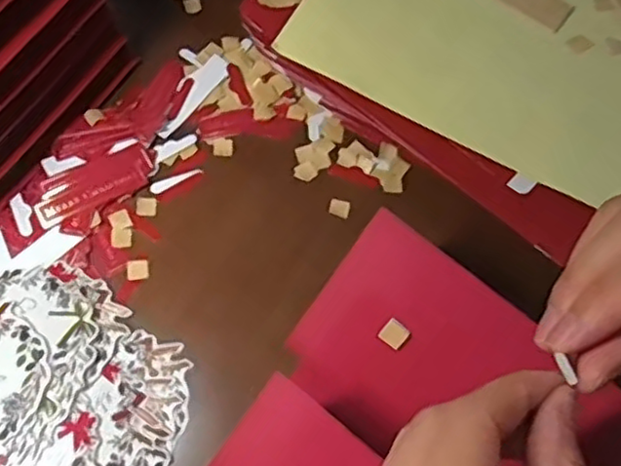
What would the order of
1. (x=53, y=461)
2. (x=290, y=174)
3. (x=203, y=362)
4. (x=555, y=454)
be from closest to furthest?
1. (x=555, y=454)
2. (x=53, y=461)
3. (x=203, y=362)
4. (x=290, y=174)

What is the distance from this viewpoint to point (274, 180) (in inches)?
14.41

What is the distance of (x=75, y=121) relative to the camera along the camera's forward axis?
360mm

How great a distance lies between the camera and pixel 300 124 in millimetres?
378

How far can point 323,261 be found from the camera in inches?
13.83

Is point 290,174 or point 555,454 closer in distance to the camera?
point 555,454

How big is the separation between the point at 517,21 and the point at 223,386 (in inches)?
10.19

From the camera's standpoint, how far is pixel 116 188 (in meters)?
0.354

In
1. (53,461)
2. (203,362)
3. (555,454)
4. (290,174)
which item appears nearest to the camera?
(555,454)

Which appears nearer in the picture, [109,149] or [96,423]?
[96,423]

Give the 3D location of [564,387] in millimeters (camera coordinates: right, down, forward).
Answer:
(75, 46, 201)

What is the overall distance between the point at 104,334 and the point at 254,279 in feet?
0.261

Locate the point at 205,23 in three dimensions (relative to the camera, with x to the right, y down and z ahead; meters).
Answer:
(-0.063, -0.126, 0.402)

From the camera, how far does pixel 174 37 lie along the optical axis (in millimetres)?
397

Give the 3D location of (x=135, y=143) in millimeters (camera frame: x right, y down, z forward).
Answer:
(-96, -49, 363)

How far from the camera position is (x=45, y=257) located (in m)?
0.334

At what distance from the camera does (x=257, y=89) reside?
381mm

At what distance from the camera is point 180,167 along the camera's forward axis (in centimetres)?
36.5

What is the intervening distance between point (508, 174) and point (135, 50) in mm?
221

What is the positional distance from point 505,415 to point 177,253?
0.684ft

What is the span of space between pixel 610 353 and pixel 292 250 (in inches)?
7.16

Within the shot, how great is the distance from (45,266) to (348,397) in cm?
16.3

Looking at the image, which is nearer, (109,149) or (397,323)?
(397,323)
